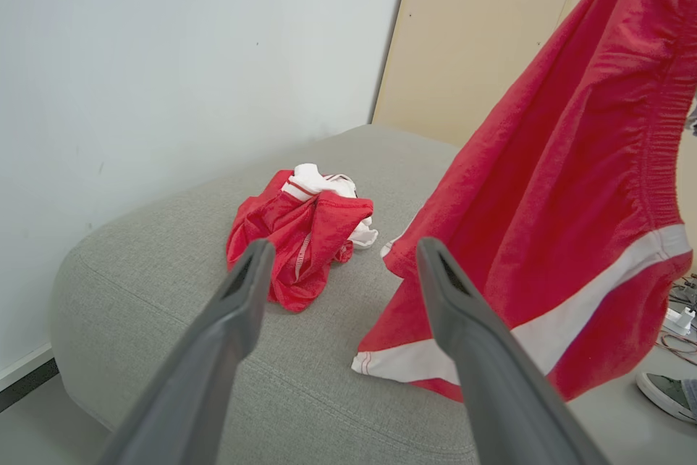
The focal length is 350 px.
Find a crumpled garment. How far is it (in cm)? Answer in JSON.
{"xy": [299, 234], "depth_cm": 39.4}
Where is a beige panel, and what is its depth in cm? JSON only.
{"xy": [488, 38], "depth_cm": 124.3}
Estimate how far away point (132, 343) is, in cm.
37.1
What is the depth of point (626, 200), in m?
0.202
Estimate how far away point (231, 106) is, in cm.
77.5
